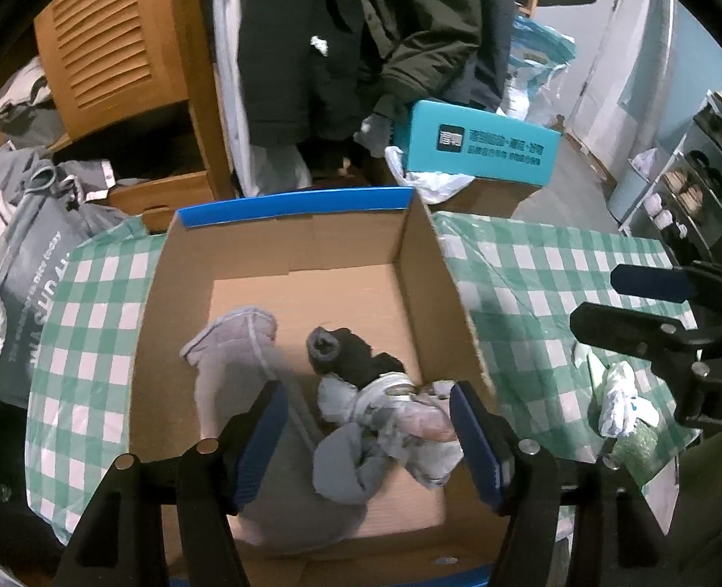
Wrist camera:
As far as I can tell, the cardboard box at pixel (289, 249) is 0.302 m from the camera.
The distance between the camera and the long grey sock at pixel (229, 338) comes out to 0.228 m.
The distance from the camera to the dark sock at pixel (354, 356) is 0.253 m.
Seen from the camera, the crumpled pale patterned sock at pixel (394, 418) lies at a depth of 0.185 m.
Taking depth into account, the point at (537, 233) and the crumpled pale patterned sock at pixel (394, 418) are 0.349 m apart.
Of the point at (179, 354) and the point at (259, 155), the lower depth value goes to the point at (179, 354).
